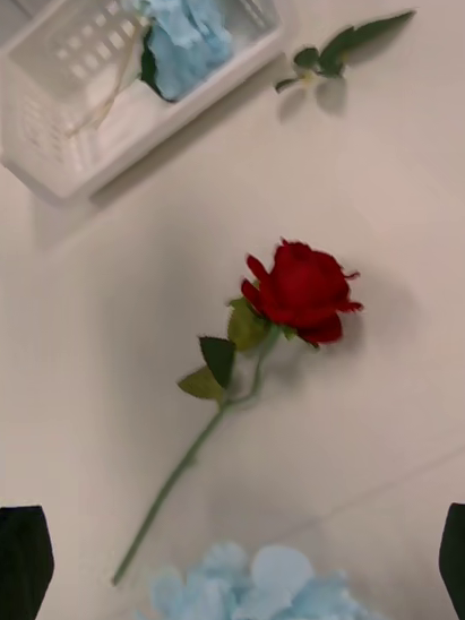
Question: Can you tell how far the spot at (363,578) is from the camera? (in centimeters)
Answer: 28.4

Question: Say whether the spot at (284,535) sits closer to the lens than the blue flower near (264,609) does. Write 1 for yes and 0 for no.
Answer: 0

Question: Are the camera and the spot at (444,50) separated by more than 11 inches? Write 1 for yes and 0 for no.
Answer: 1

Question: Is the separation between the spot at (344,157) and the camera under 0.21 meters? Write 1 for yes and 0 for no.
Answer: 0

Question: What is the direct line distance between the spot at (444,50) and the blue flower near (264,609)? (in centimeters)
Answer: 46.5

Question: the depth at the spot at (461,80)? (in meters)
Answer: 0.379

